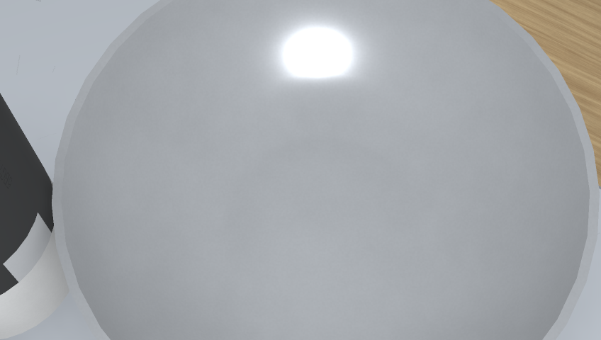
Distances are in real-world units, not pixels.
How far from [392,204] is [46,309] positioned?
0.125 m

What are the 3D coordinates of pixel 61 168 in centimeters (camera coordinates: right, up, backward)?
(-7.5, 0.1, -32.7)

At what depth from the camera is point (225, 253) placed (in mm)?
363

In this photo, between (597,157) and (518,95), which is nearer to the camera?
(518,95)

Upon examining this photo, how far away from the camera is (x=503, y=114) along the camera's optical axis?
0.359 m

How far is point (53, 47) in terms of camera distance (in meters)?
0.401

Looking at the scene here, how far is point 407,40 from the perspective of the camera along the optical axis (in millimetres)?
372

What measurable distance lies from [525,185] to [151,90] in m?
0.132

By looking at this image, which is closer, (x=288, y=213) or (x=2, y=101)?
(x=2, y=101)

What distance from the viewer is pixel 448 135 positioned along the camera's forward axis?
1.223 feet

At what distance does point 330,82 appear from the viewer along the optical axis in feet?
1.255

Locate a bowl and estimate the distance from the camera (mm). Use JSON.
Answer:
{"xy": [325, 176], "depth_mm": 375}

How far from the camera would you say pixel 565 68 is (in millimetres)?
407

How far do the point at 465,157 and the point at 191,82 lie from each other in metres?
0.100

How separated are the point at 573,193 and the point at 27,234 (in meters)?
0.169

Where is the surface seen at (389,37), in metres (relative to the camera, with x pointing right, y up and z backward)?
(0.032, 0.047, -0.374)

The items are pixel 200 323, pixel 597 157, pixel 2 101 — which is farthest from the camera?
pixel 597 157

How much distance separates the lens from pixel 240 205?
0.371 meters
